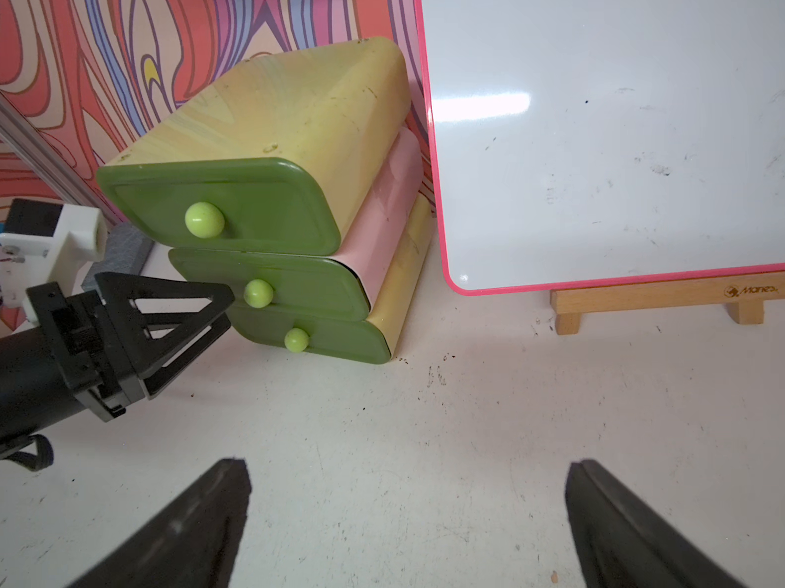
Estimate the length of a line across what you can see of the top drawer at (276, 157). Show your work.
True size ~ 23.4 cm
Edge pixels: (100, 185), (393, 139)
Size in pixels = sqrt((393 - 100)**2 + (185 - 139)**2) = 297 px
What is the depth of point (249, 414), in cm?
35.8
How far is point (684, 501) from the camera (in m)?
0.241
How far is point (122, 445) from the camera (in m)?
0.364
